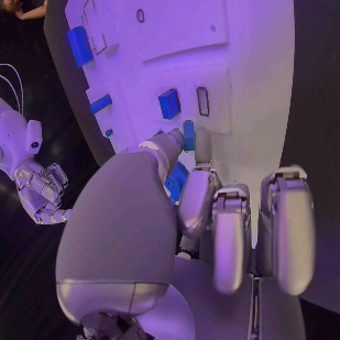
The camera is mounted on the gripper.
Query: Which is closer to the camera if you compare the point at (74, 182) and the peg seen at (170, 104)?
1: the point at (74, 182)
2: the peg seen at (170, 104)
Result: 2: the peg seen at (170, 104)
Query: Which is closer to the camera if you compare the point at (239, 94) and the point at (222, 156)?
1: the point at (222, 156)
2: the point at (239, 94)
Result: 2: the point at (239, 94)
Query: Which is closer to the camera if you compare the point at (229, 77) and the point at (254, 19)?
1: the point at (254, 19)
2: the point at (229, 77)
Result: 1: the point at (254, 19)
Query: Which is closer to the camera if you compare the point at (248, 20) and the point at (141, 23)?
1: the point at (141, 23)
2: the point at (248, 20)
Result: 2: the point at (248, 20)
